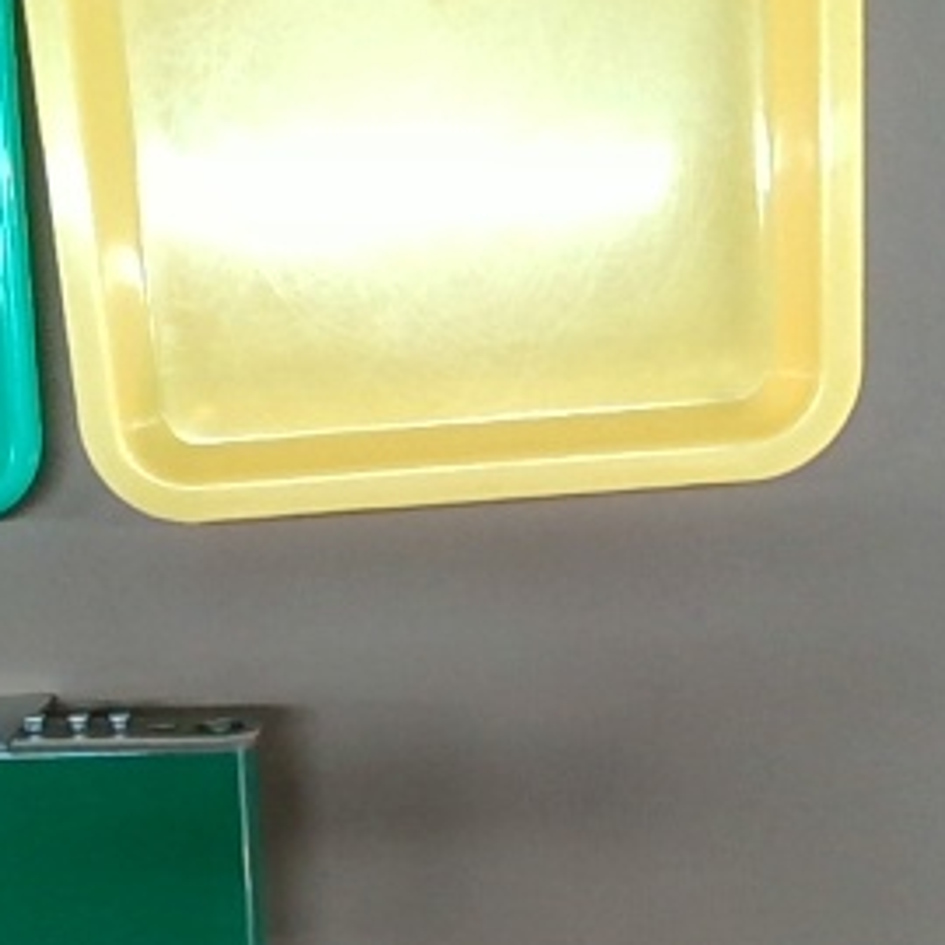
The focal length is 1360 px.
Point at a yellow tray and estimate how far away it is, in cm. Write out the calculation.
Position in the image: (453, 127)
Endpoints: (50, 171), (859, 171)
Apparent span = 859 − 50 = 809 px
Real span ≈ 26.3 cm
Depth = focal length × real span ÷ apparent span = 1360 × 26.3 ÷ 809 = 44.2 cm
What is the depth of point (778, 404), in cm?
46.5
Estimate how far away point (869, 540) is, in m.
0.491
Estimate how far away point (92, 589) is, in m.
0.505
